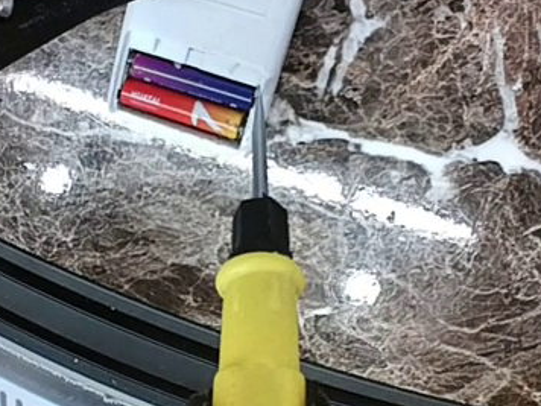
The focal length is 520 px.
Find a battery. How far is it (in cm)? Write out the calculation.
Location: (157, 101)
Edge pixels: (121, 90), (242, 127)
Size in pixels = sqrt((242 - 121)^2 + (127 - 90)^2) = 127 px
Real size: about 4.3 cm
Distance = focal length * real size / size in pixels = 520 * 4.3 / 127 = 17.6 cm
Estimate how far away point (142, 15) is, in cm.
16.1
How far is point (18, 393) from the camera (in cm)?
24.3
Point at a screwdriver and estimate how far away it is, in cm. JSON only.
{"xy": [259, 385], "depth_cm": 8.2}
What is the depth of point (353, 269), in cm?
19.4
